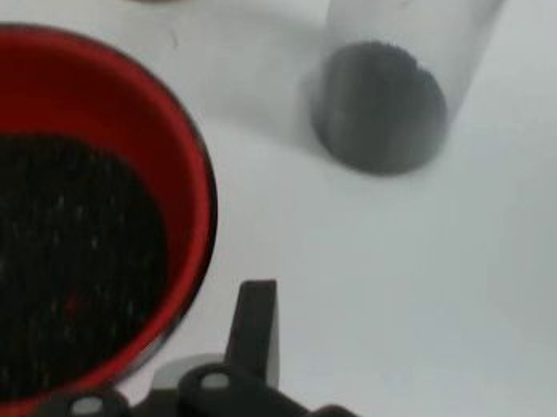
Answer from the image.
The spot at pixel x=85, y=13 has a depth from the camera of 46 cm.
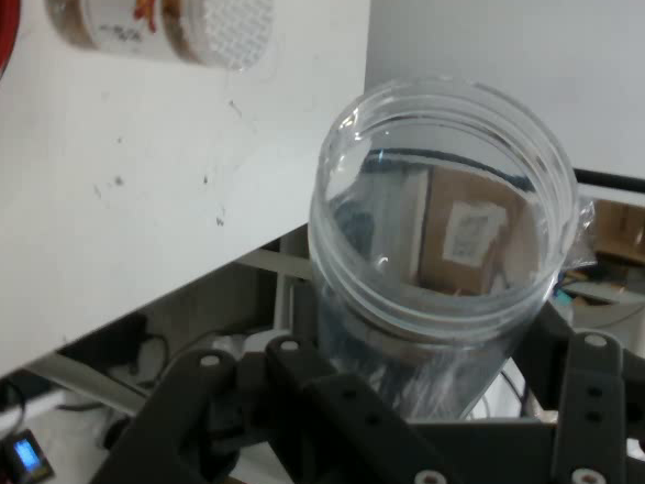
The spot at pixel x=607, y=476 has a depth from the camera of 10 cm.
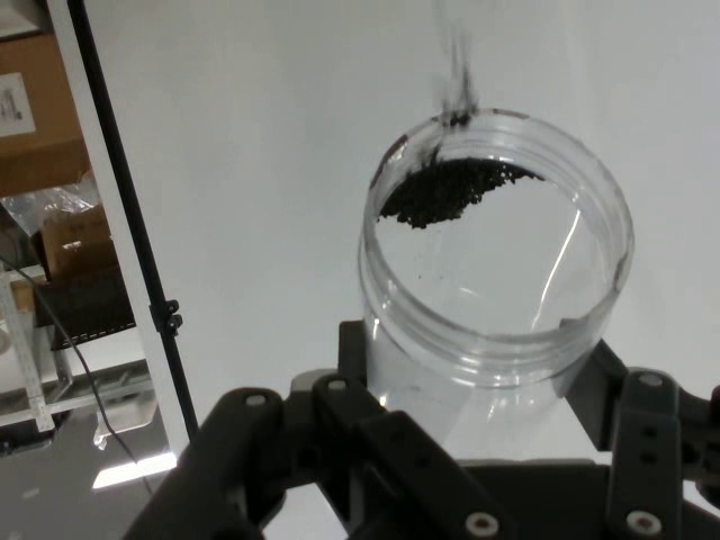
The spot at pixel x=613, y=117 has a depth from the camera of 98 cm.
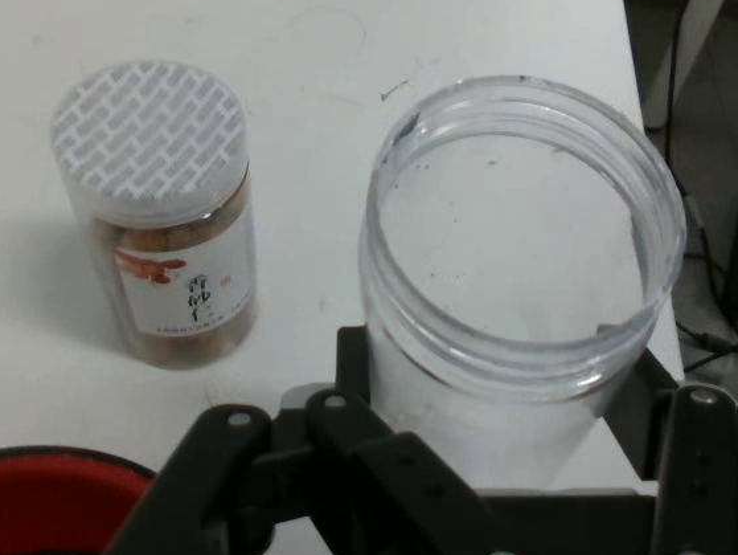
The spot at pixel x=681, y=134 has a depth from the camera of 122 cm.
